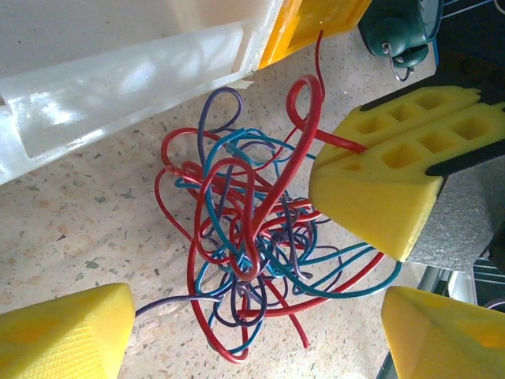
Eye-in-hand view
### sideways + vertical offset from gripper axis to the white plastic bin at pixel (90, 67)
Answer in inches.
Left by 1.8 inches; up by 2.5 inches.

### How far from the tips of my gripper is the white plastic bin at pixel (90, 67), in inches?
Around 3.2 inches.

